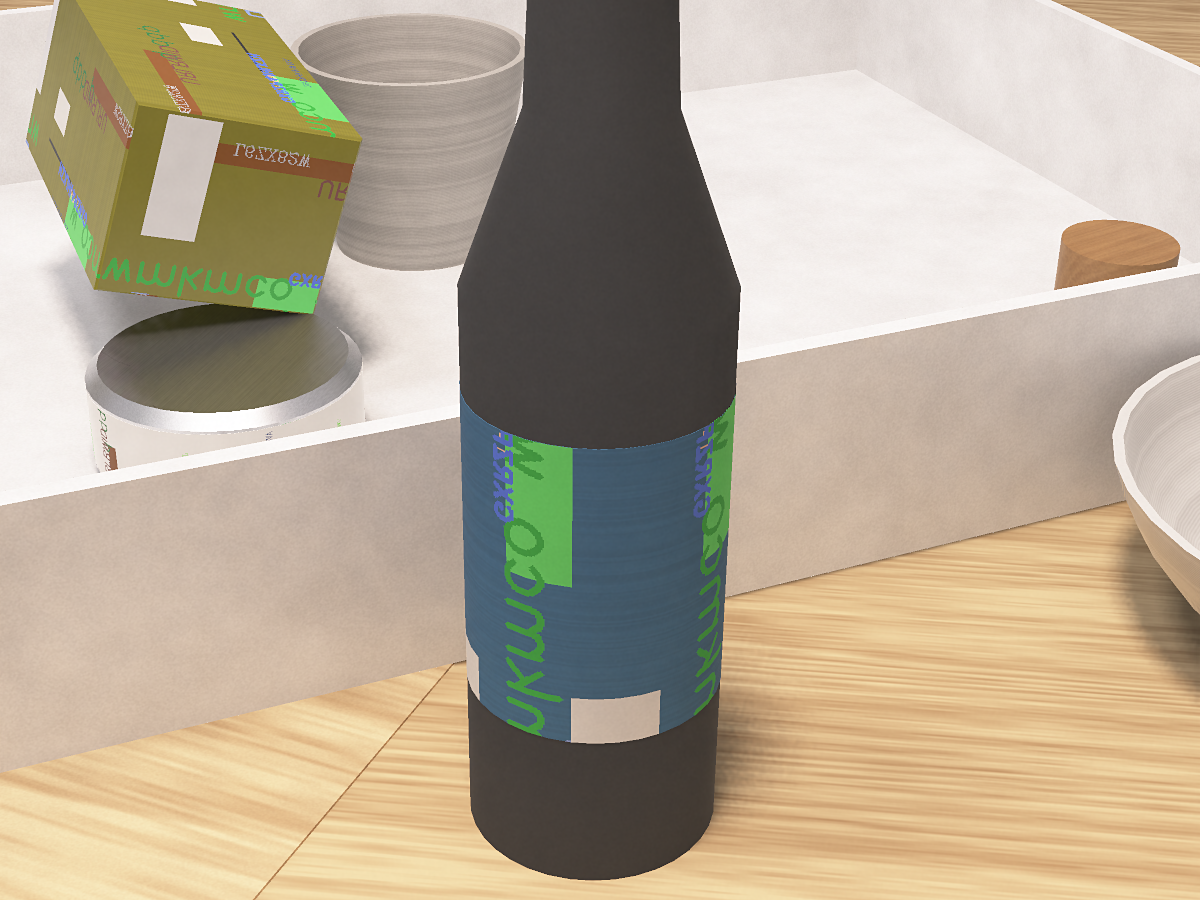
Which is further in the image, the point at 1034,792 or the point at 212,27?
the point at 212,27

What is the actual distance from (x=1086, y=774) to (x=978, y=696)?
39 mm

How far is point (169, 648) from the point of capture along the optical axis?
1.587 ft

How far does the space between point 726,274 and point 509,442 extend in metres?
0.06

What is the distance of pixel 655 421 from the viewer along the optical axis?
1.289 feet

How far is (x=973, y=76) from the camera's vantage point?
2.859ft

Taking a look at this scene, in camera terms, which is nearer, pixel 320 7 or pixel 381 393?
pixel 381 393

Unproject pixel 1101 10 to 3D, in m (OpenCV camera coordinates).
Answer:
(0.278, -0.244, 1.072)

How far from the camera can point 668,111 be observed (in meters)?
0.38

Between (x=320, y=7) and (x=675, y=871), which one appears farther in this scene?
(x=320, y=7)

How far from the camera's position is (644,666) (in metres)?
0.42

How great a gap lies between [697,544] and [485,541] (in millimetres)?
46

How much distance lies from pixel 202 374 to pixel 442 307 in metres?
0.14

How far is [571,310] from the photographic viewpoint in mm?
381

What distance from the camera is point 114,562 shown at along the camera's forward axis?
0.47m

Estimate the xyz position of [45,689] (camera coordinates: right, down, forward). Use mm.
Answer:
(-136, 59, 474)

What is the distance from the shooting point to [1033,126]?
837 millimetres
